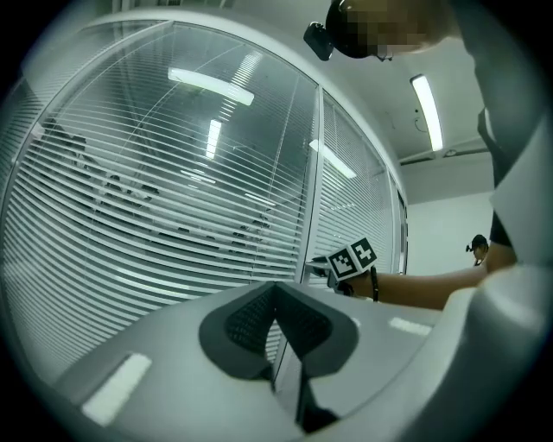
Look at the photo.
(1) Pixel x=291, y=259 closer than 600 mm to the lens?
Solution: Yep.
(2) how far away is pixel x=363, y=217 from the camera in this shot
I need it in millimeters. A rough figure will do.
Solution: 677 mm from the camera.
(3) Estimate the distance between the camera and pixel x=299, y=150. I need it in millimeters. A rough figure will do.
Solution: 482 mm or so.
(4) For this image, determine the depth of pixel x=269, y=146. I need it in millimeters. A rough figure will do.
Solution: 412 mm from the camera.
(5) From this vantage point, how far off is pixel x=357, y=173? I need it in millimeters. A rough figure will do.
Solution: 714 mm, roughly.
(6) Which one is more distant from the lens: pixel x=236, y=150 or pixel x=380, y=284?
Solution: Probably pixel x=236, y=150.
(7) Distance of pixel x=236, y=150 relative to pixel x=269, y=146? I need it in millimeters. A rough figure will do.
Solution: I'd say 121 mm.
